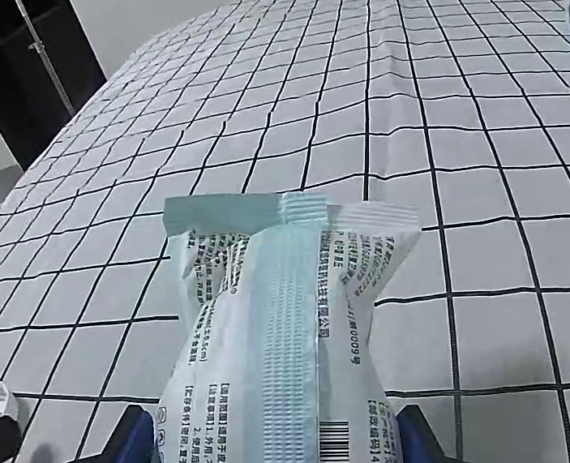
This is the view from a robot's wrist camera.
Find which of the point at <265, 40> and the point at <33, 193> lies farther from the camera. the point at <265, 40>
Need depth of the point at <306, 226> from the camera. around 12.8 centimeters
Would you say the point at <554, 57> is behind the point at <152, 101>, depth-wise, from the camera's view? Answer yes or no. no
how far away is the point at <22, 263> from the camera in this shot around 32.8 centimeters
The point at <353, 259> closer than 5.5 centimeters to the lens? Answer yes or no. no
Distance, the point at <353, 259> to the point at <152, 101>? around 45.2 centimeters
